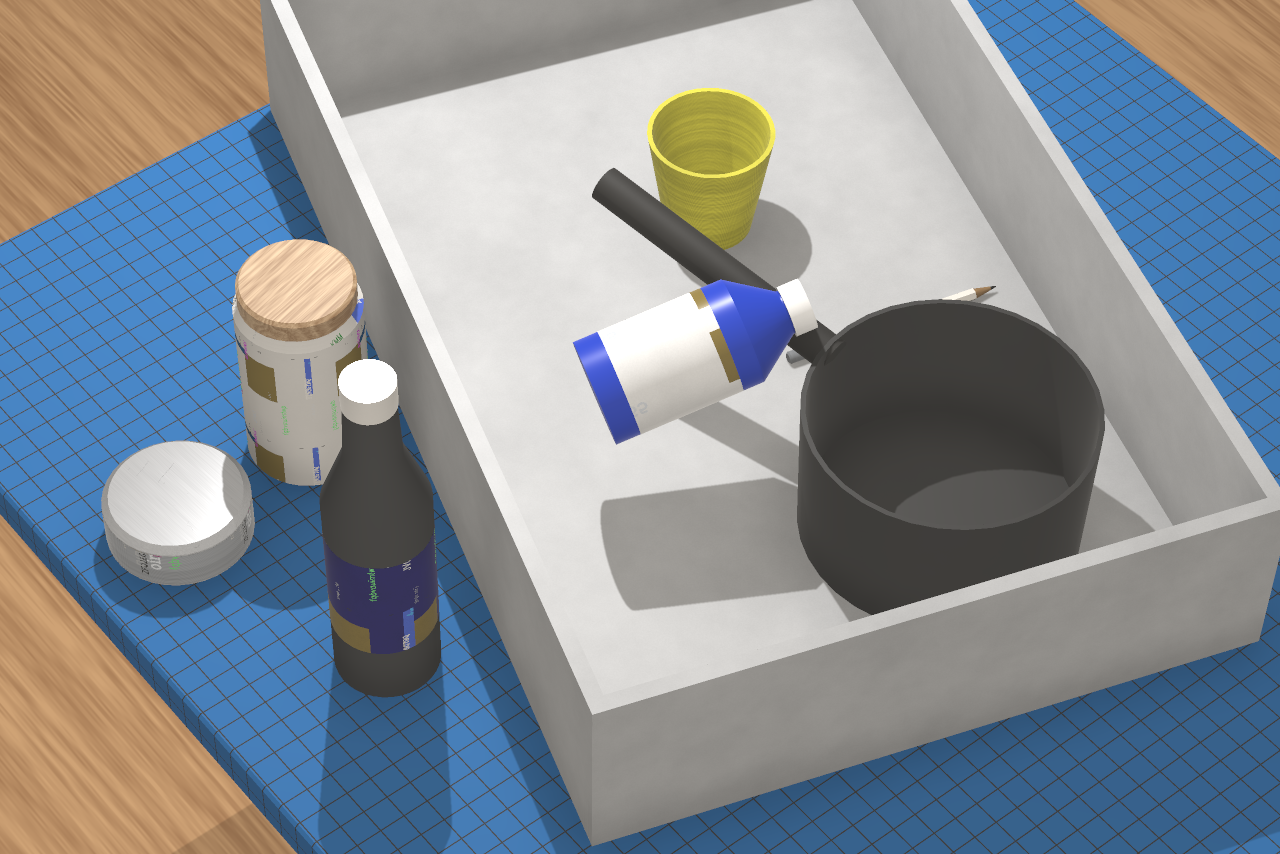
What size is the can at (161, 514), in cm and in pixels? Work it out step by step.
True size ≈ 8.4 cm
Opposite edges: (104, 522), (252, 503)
Apparent size = √((252 − 104)² + (522 − 503)²) = 149 px
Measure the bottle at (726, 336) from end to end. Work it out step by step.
True size ≈ 13.2 cm
Opposite edges: (594, 393), (809, 302)
Apparent size = √((809 − 594)² + (393 − 302)²) = 233 px
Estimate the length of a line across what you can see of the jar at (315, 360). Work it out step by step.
True size ≈ 7.2 cm
Opposite edges: (239, 369), (367, 355)
Apparent size = √((367 − 239)² + (369 − 355)²) = 129 px
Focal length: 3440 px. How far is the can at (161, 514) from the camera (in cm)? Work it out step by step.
Depth = focal length × true size / apparent size = 3440 × 8.4 / 149 = 193.9 cm
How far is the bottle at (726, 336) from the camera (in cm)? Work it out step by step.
Depth = focal length × true size / apparent size = 3440 × 13.2 / 233 = 194.9 cm
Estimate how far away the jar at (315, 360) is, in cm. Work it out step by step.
Depth = focal length × true size / apparent size = 3440 × 7.2 / 129 = 192.0 cm
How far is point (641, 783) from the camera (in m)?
1.818
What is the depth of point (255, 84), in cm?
319.7
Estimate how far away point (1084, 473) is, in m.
1.891
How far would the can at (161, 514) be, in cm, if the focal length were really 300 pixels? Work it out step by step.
Depth = focal length × true size / apparent size = 300 × 8.4 / 149 = 16.9 cm
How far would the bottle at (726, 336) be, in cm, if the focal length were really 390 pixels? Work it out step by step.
Depth = focal length × true size / apparent size = 390 × 13.2 / 233 = 22.1 cm
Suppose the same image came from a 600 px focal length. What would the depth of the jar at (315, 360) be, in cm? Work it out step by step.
Depth = focal length × true size / apparent size = 600 × 7.2 / 129 = 33.5 cm
